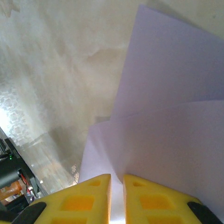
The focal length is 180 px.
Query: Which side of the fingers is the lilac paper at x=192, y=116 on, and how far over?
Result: Right by 0.8 in.
